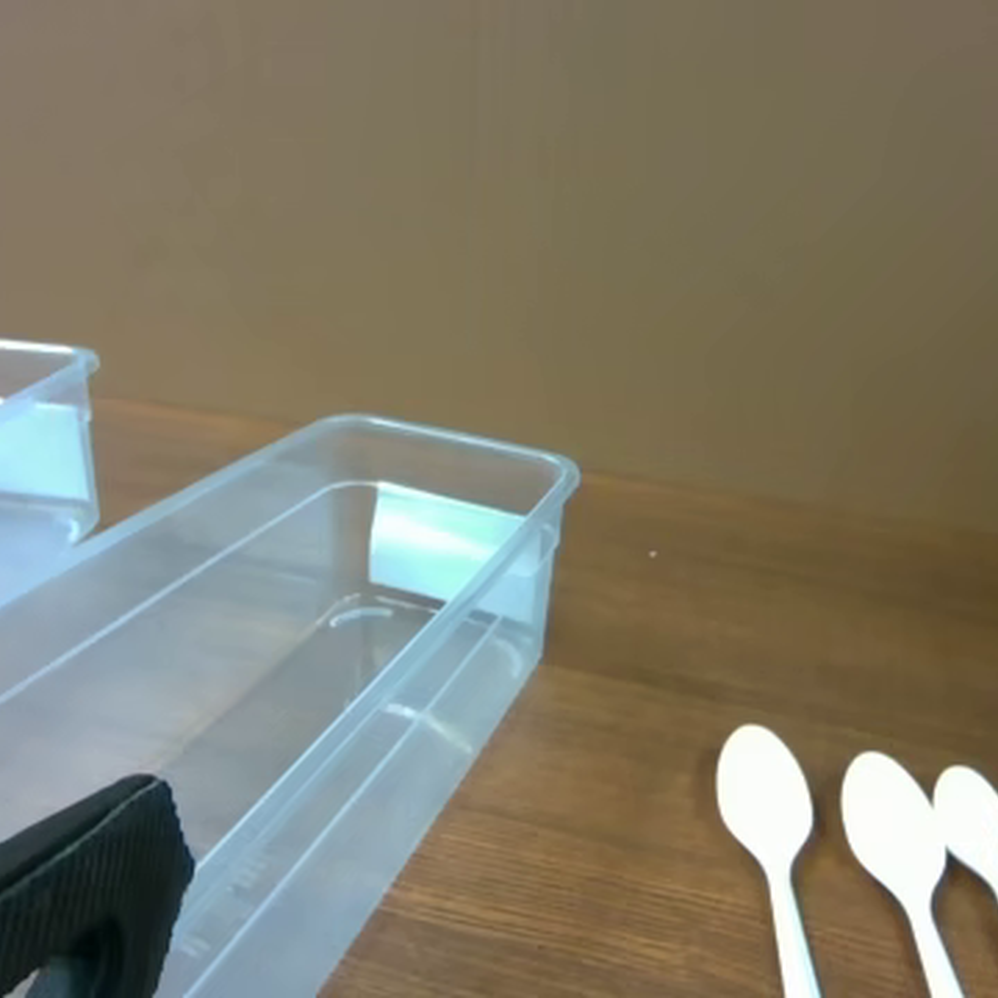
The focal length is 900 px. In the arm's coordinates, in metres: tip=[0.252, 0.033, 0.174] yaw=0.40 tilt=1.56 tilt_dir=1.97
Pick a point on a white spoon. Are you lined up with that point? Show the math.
White spoon: pixel (766, 794)
Where the gripper would land if it went straight down: below the image
Error right in the image ~ 0.076 m
Error up in the image ~ 0.203 m
Image right, in the arm's axes = (cos(yaw), sin(yaw)) = (cos(0.40), sin(0.40)) = (0.921, 0.389)
Image up, in the arm's axes = (-sin(yaw), cos(yaw)) = (-0.389, 0.921)
Move = error right * image right + error up * image up = 0.076 * (0.921, 0.389) + 0.203 * (-0.389, 0.921) = (-0.009, 0.217) m
New position = tip + move = (0.252, 0.033) + (-0.009, 0.217) = (0.243, 0.250) m
Length of the move = sqrt((-0.009)**2 + 0.217**2) = 0.217 m
Lined up (within 0.02 m)? 0.217 >= 0.02, so no
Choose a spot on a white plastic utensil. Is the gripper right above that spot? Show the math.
White plastic utensil: pixel (979, 830)
Where the gripper would land if it went straight down: below the image
Error right in the image ~ 0.157 m
Error up in the image ~ 0.189 m
Image right, in the arm's axes = (cos(yaw), sin(yaw)) = (cos(0.40), sin(0.40)) = (0.921, 0.389)
Image up, in the arm's axes = (-sin(yaw), cos(yaw)) = (-0.389, 0.921)
Move = error right * image right + error up * image up = 0.157 * (0.921, 0.389) + 0.189 * (-0.389, 0.921) = (0.071, 0.235) m
New position = tip + move = (0.252, 0.033) + (0.071, 0.235) = (0.323, 0.268) m
Length of the move = sqrt(0.071**2 + 0.235**2) = 0.245 m
Lined up (within 0.02 m)? 0.245 >= 0.02, so no
